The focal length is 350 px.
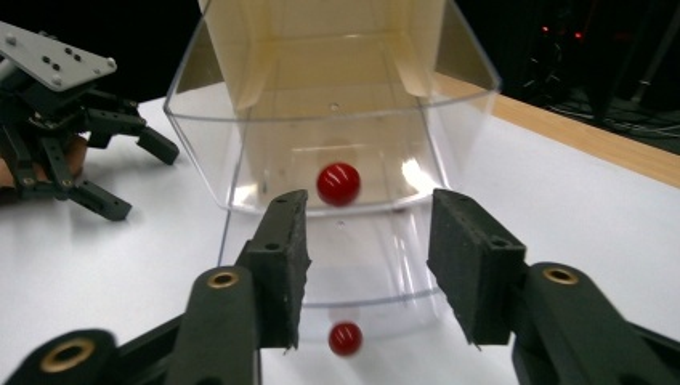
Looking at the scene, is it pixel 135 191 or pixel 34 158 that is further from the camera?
pixel 135 191

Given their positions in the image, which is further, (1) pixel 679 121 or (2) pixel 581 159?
(1) pixel 679 121

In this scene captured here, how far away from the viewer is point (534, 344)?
0.067 m

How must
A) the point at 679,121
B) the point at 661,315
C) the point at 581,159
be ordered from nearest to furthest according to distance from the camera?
the point at 661,315
the point at 581,159
the point at 679,121

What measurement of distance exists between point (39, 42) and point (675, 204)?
0.502 m

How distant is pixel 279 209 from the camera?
0.094 metres

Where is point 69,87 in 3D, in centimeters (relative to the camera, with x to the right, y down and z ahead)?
(-20.1, -7.8, 25.7)

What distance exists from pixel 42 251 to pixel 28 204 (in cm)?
8.1

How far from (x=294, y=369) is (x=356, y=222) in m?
0.121

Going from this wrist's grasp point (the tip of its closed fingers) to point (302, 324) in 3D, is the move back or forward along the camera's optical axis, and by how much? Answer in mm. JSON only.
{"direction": "forward", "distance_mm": 101}

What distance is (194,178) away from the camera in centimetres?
34.3

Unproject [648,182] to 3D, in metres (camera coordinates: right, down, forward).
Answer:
(0.267, -0.009, 0.299)

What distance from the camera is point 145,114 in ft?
1.518

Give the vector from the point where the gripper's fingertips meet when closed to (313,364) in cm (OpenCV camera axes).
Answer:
(-2.3, 9.0, 8.2)

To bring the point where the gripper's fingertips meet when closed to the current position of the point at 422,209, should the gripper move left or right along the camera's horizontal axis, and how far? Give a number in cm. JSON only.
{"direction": "right", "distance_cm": 5.9}

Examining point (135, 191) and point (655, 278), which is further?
point (135, 191)

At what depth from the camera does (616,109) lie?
171.2cm

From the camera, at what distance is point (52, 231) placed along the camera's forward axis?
29.4 centimetres

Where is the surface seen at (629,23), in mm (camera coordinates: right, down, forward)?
(1072, -625, 1281)

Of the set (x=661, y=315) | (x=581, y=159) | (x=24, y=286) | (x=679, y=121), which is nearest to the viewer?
(x=661, y=315)

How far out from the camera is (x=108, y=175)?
0.357 metres

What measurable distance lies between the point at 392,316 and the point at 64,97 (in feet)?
0.953

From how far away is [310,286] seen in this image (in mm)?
234

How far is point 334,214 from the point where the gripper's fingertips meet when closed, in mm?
177

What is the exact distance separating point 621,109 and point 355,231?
6.700ft

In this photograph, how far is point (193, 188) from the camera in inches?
13.02

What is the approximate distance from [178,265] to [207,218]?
0.164 ft
